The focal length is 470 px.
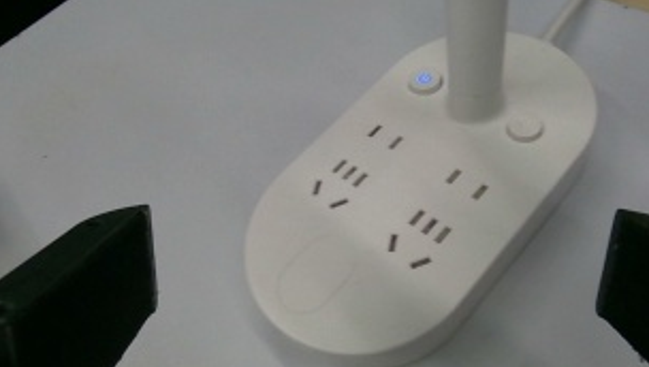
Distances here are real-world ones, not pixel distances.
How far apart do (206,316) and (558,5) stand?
26.0 centimetres

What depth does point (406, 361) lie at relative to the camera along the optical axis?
17.8cm

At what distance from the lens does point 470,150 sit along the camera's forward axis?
196 millimetres

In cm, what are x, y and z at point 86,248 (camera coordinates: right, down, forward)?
(-3.7, 1.0, 7.3)

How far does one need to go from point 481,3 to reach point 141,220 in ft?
0.42

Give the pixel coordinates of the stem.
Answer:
(475,26)

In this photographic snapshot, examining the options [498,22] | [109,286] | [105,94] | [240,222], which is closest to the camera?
[109,286]

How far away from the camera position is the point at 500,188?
18.3 cm

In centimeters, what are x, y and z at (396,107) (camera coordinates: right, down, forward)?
(3.4, -3.6, 22.0)

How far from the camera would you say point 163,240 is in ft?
0.83

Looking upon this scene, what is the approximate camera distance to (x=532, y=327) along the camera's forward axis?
0.18 m

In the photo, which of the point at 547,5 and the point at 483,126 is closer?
the point at 483,126

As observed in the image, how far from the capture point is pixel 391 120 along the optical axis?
0.708 feet

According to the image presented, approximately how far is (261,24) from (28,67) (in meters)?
0.21

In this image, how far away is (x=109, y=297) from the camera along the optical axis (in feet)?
0.25

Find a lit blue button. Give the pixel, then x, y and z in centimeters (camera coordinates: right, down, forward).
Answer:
(425, 80), at (4.8, -4.9, 22.0)

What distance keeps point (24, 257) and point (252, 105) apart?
164 millimetres

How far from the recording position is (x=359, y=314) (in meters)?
0.17

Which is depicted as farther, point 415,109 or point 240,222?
point 240,222
